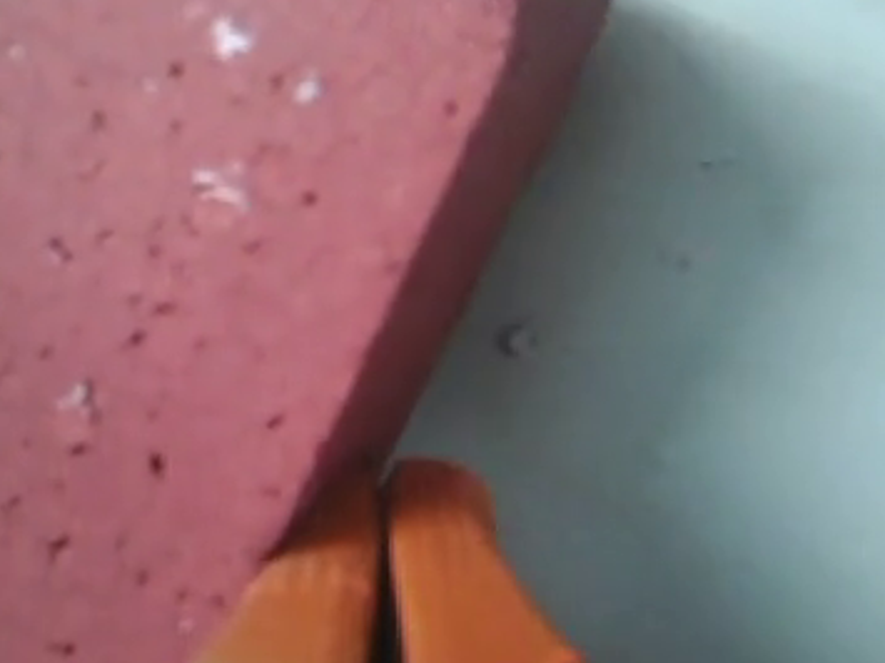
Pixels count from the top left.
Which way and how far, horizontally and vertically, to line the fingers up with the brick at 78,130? left 25 millimetres, up 45 millimetres
